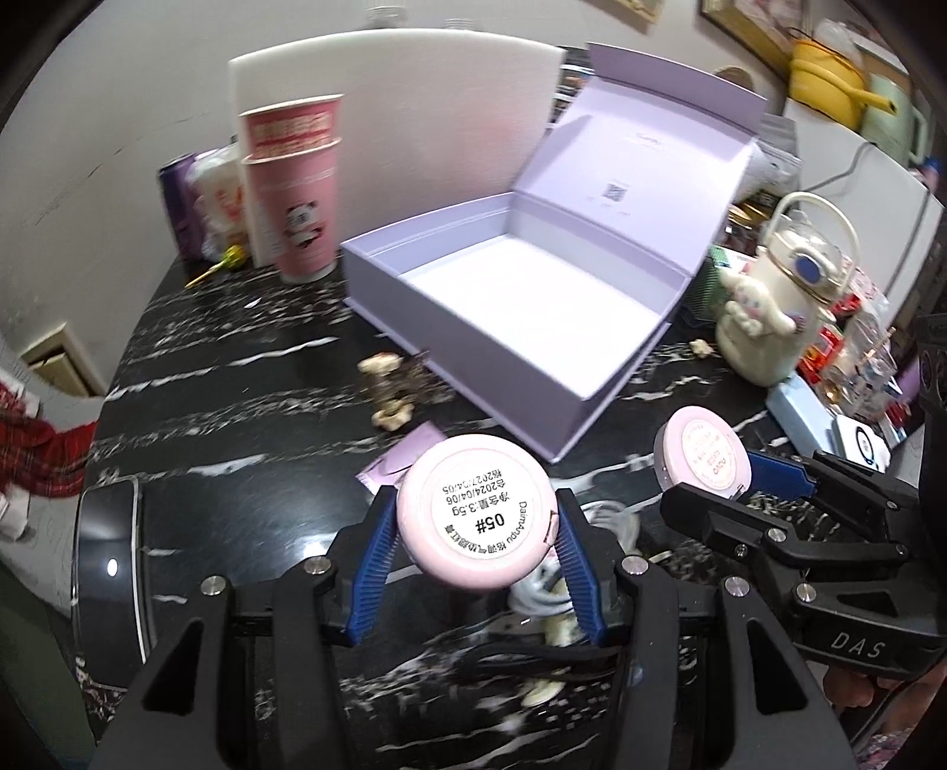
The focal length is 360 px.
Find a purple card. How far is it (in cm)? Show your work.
Location: (389, 469)
Endpoints: (367, 488), (439, 430)
Size in the image = √((439 − 367)² + (488 − 430)²) = 92 px
Actual size ≈ 5.2 cm
Depth = focal length × actual size ÷ size in the image = 360 × 5.2 ÷ 92 = 20.3 cm
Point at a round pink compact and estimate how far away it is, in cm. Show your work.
Location: (478, 512)
Endpoints: (405, 476), (549, 548)
Size in the image = √((549 − 405)² + (548 − 476)²) = 161 px
Actual size ≈ 4.8 cm
Depth = focal length × actual size ÷ size in the image = 360 × 4.8 ÷ 161 = 10.7 cm
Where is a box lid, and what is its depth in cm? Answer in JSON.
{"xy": [649, 151], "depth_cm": 29.0}
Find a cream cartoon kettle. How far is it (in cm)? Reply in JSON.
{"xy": [777, 311], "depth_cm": 21.2}
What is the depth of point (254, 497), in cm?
18.1
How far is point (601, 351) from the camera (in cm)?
28.4
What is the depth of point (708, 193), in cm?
26.5
